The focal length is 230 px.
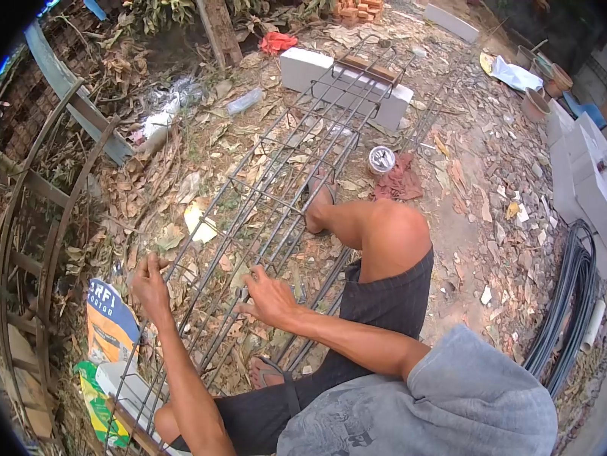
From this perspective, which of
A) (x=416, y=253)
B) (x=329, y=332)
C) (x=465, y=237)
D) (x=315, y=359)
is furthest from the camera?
(x=465, y=237)

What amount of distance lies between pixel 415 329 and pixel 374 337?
0.092 metres

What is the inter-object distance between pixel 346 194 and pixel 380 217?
495mm

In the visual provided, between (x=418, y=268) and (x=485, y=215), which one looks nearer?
(x=418, y=268)

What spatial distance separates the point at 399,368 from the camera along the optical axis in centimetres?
31.8

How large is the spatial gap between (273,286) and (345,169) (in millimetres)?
563

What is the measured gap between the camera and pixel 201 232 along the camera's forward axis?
0.817m

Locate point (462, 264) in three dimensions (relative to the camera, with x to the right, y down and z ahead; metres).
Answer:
(0.610, 0.134, 0.736)

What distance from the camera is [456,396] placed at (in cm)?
14.0

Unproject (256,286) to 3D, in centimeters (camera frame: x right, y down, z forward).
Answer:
(-9.5, 11.7, 45.4)

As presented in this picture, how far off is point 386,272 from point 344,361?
0.239 m

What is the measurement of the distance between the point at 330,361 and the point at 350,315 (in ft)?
0.448

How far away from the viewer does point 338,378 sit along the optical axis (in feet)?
1.360

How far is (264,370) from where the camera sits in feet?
2.061

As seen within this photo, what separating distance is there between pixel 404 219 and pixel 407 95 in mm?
685

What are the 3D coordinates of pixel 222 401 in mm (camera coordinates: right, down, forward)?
(-190, 388, 396)

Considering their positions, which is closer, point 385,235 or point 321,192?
point 385,235

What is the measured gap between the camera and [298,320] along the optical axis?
416 mm

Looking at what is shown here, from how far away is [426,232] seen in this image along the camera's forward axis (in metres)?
0.332

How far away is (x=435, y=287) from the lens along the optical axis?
72.4 cm

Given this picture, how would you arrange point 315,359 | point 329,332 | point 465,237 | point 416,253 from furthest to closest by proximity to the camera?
point 465,237 > point 315,359 > point 329,332 > point 416,253

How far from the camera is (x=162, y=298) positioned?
35.3 cm

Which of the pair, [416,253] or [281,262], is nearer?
[416,253]
